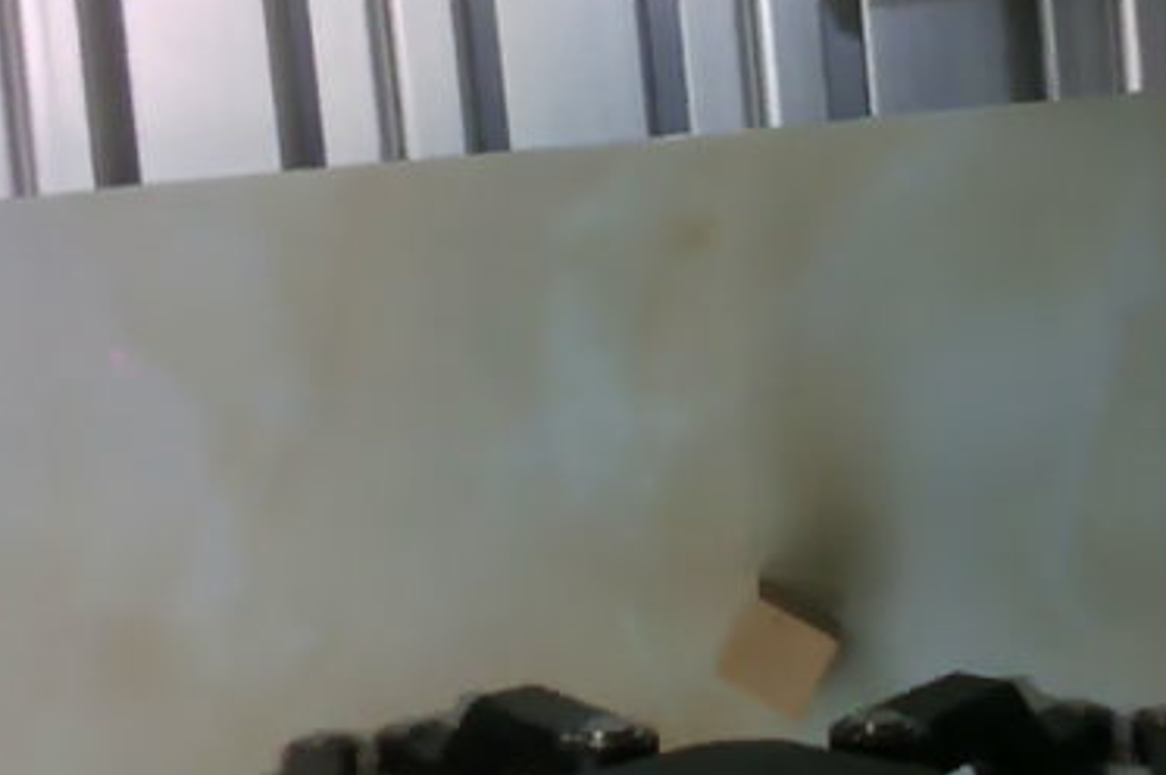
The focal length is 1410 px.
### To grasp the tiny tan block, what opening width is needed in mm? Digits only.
22

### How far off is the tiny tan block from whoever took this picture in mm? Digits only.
296

